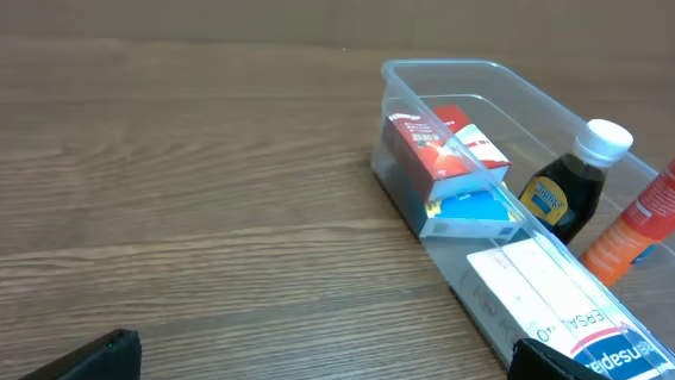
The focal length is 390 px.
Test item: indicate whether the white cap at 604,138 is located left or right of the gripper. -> right
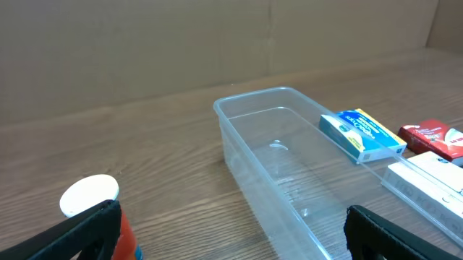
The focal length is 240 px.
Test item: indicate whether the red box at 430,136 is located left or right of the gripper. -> right
